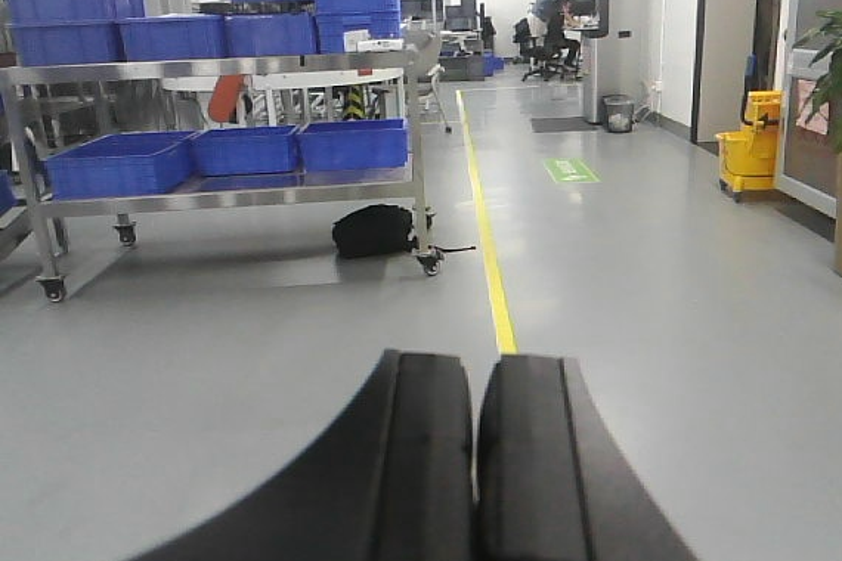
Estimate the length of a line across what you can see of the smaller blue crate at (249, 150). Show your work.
True span ≈ 41.4 cm
Edge pixels: (192, 153), (296, 149)
Span in pixels = √((296 - 192)² + (153 - 149)²) = 104 px
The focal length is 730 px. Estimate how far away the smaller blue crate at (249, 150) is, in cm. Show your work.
Distance from the camera = focal length · true span / span in pixels = 730 · 41.4 / 104 = 290.6 cm
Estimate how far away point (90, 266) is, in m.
3.06
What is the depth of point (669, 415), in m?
1.80
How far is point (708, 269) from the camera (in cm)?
274.0
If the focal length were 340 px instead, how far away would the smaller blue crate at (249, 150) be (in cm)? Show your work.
Distance from the camera = focal length · true span / span in pixels = 340 · 41.4 / 104 = 135.3 cm
